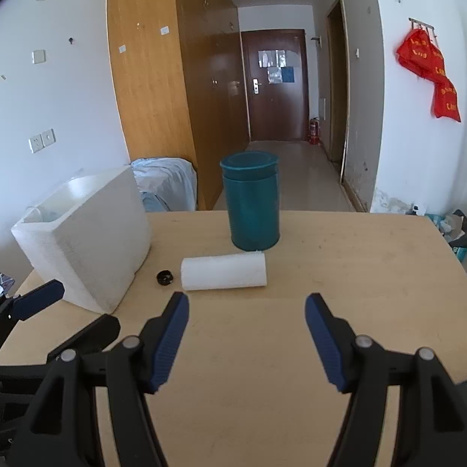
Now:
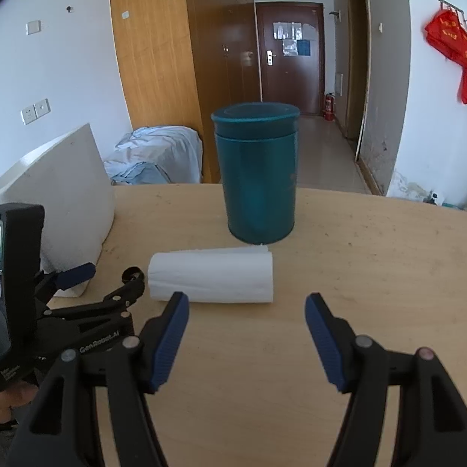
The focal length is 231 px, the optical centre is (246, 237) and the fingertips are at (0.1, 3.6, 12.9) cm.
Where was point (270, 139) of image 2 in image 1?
[261, 180]
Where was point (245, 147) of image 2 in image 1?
[244, 186]
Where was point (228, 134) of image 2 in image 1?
[232, 177]
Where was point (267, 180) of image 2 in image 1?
[259, 207]
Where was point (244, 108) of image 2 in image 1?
[242, 157]
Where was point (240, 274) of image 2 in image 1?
[243, 268]
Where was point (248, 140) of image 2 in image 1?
[246, 181]
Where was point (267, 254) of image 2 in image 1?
[261, 256]
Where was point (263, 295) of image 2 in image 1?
[259, 281]
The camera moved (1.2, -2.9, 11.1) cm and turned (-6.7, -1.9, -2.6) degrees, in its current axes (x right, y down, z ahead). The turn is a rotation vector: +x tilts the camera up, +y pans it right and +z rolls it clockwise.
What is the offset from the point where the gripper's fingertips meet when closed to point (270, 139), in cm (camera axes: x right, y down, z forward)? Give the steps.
Match in image 1: (261, 180)
Lens distortion: too large to triangulate
Depth by eye ≈ 18.9 cm
Right of the camera ≈ 2.1 cm
Down from the camera ≈ -8.5 cm
Offset = (right, down, depth) - fingertips = (2.1, -8.5, 18.9) - (0.1, 3.6, 12.9) = (2.0, -12.1, 6.0) cm
Would closing now pinch that exact spot? no
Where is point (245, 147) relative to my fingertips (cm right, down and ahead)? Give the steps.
Match in image 1: (244, 186)
Lens distortion: too large to triangulate
Depth by eye ≈ 19.4 cm
Right of the camera ≈ -0.1 cm
Down from the camera ≈ -8.0 cm
Offset = (right, down, depth) - fingertips = (-0.1, -8.0, 19.4) - (0.1, 3.6, 12.9) = (-0.2, -11.6, 6.5) cm
Would closing now pinch that exact spot? no
